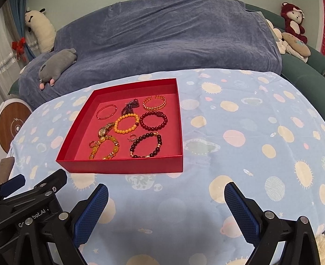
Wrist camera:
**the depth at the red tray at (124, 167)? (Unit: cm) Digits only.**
22.6

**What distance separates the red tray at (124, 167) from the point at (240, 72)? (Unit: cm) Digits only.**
52.8

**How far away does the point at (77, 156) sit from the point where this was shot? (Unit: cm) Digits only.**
28.6

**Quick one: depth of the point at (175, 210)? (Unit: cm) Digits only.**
19.1

